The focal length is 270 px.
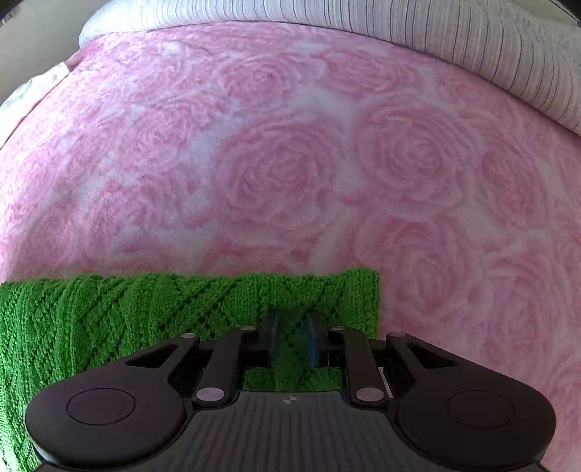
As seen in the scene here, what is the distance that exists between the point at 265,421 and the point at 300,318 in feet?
0.280

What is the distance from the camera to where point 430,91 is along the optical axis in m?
0.239

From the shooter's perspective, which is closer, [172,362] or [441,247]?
[172,362]

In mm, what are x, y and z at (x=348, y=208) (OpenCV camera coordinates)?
(43, -33, 197)

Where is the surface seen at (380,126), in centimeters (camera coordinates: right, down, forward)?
(8.3, -11.8, 22.4)

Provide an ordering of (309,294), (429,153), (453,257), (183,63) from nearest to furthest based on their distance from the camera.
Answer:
(309,294) → (453,257) → (429,153) → (183,63)

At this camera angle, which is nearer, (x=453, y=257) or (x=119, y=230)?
(x=453, y=257)

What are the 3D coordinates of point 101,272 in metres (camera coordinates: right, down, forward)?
(-0.170, 0.018, 0.199)

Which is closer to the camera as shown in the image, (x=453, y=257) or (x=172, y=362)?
(x=172, y=362)

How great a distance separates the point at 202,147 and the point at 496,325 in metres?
0.295

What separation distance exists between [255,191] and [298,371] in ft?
0.461

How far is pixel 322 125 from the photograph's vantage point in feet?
0.753

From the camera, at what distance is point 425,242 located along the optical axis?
18.1 cm

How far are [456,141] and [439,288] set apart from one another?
0.151 meters

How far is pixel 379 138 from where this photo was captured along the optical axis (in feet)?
0.715

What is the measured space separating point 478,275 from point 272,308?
0.154 m

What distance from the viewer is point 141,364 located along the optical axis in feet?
0.222

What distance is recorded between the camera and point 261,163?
0.220m

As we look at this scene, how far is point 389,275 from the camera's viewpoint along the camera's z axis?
17.6 cm

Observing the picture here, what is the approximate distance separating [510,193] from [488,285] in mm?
101

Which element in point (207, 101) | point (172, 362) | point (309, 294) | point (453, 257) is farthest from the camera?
point (207, 101)

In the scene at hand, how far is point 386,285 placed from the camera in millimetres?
174

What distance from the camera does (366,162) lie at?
21.0 centimetres
